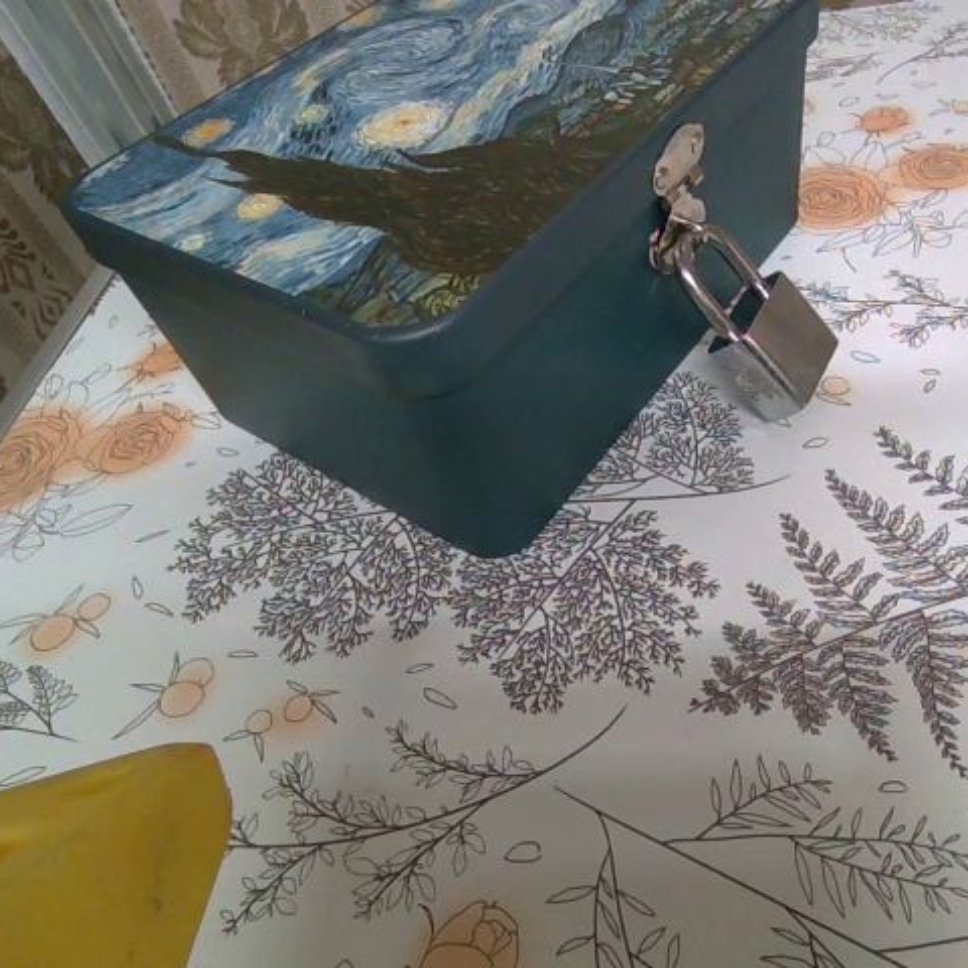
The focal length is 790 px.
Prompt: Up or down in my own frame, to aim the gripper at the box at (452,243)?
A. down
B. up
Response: B

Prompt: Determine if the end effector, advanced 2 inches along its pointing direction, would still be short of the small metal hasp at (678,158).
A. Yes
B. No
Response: A

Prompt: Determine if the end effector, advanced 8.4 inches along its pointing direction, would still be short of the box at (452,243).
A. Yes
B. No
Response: B

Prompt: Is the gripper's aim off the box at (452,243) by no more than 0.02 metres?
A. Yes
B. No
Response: B

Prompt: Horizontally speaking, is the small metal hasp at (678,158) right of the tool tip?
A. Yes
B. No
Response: A

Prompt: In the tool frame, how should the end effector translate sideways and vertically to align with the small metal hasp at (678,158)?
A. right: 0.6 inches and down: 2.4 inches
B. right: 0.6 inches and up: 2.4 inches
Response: B

